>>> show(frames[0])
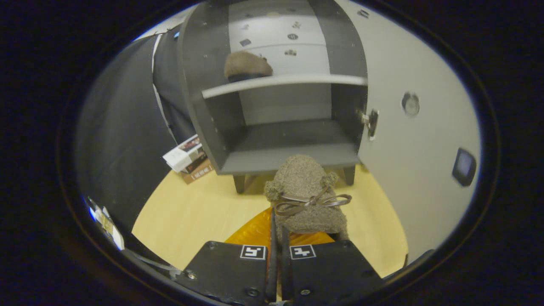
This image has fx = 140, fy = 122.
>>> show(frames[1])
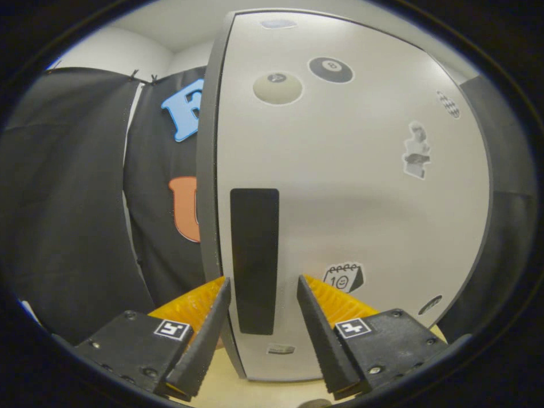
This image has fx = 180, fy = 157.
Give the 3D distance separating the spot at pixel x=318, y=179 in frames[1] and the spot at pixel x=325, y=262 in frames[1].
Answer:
around 82 mm
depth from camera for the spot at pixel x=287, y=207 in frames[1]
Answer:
around 147 mm
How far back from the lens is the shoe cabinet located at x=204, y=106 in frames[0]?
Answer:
around 266 mm
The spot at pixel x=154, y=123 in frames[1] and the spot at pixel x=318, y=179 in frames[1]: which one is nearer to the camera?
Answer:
the spot at pixel x=318, y=179 in frames[1]
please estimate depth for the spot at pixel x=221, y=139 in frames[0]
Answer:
around 354 mm
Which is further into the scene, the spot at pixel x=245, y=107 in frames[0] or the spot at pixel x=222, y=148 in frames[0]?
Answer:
the spot at pixel x=245, y=107 in frames[0]
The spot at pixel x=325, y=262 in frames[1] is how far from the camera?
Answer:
around 150 mm
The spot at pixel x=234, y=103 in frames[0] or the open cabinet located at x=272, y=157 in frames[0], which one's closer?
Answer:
the open cabinet located at x=272, y=157 in frames[0]
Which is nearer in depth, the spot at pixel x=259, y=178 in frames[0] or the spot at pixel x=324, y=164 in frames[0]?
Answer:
the spot at pixel x=324, y=164 in frames[0]
